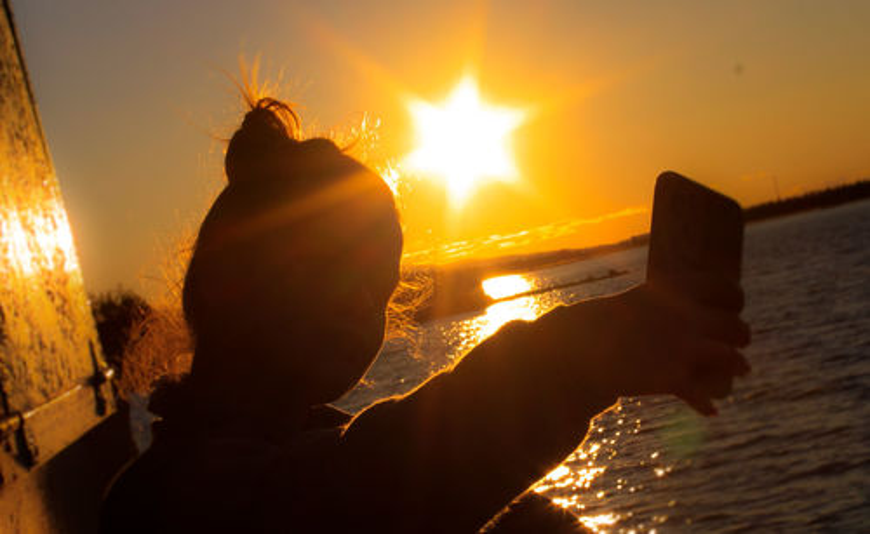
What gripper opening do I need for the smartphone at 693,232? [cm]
8.3 centimeters
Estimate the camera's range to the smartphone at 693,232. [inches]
43.6 inches
